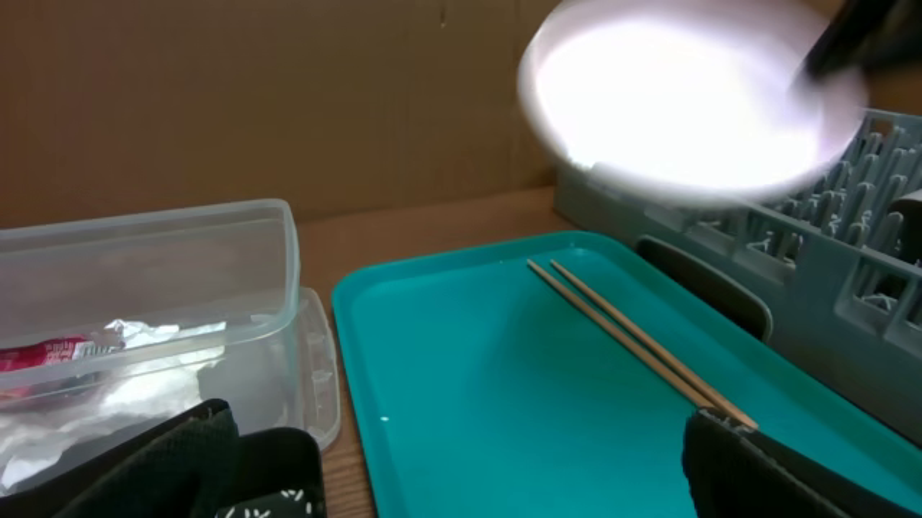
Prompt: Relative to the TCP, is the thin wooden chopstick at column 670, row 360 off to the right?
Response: yes

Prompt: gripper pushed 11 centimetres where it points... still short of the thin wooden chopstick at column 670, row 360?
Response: yes

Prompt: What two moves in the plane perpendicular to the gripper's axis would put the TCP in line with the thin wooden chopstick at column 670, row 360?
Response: right 15.9 centimetres / down 15.2 centimetres

